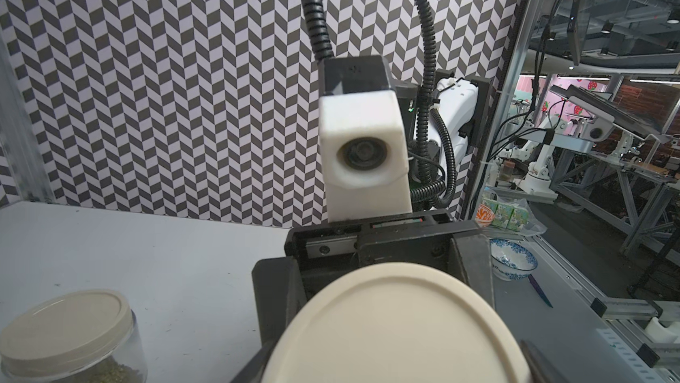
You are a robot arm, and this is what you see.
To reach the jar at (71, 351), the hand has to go left.
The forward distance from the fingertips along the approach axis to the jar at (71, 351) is 8.3 cm.
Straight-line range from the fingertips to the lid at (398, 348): 2.2 cm.
